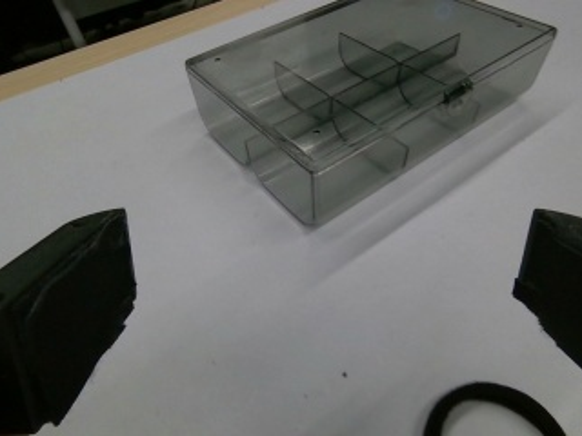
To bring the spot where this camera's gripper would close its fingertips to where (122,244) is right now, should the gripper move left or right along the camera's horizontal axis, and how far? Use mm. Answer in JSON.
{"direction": "left", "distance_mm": 48}

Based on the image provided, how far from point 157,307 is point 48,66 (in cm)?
33.0

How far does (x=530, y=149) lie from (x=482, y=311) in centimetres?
11.7

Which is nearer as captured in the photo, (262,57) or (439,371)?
(439,371)

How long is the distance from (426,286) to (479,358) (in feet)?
0.121

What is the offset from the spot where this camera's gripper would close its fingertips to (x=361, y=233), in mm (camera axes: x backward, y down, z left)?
(-88, 1, -24)

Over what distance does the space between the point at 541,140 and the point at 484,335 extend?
0.140 metres

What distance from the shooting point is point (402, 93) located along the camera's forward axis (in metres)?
0.276

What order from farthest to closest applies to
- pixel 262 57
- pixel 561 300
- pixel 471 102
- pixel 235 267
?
pixel 262 57 > pixel 471 102 > pixel 235 267 > pixel 561 300

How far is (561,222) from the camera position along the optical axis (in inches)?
3.15

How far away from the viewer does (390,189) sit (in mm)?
219

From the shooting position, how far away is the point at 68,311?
0.067 m

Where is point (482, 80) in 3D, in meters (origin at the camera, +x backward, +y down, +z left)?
(-0.211, -0.075, -0.104)

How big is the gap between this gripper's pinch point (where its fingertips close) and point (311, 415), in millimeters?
75

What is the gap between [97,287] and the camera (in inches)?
2.99

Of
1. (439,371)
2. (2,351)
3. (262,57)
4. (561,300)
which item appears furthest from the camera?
(262,57)

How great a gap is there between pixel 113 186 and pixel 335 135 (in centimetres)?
14.0

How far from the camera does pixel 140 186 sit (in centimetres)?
23.4

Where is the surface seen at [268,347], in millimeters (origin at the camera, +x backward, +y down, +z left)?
(-165, 54, 9)

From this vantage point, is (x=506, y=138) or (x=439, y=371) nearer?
(x=439, y=371)

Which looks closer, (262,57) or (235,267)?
(235,267)

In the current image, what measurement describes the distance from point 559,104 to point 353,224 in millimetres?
173

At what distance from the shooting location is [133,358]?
16.5cm

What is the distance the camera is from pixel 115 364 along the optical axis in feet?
0.539

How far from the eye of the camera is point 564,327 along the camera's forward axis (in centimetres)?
7.8

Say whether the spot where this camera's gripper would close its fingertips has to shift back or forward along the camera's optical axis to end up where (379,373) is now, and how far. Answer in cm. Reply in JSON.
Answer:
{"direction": "forward", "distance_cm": 4.2}

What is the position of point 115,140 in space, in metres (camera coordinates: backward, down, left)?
(-0.265, -0.052, 0.118)
